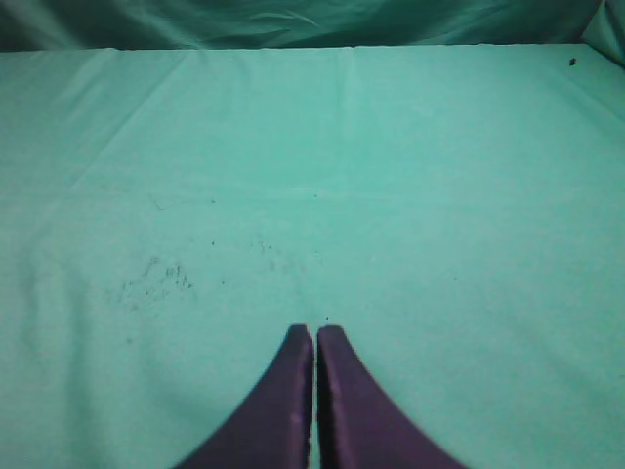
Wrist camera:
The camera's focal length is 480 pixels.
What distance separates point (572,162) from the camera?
Approximately 400 millimeters.
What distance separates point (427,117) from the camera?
Approximately 478 millimeters.
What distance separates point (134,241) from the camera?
Approximately 357 millimeters.
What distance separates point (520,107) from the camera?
Approximately 480 millimeters.
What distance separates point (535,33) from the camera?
Approximately 627 millimeters.
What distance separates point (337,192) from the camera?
Approximately 387 millimeters.
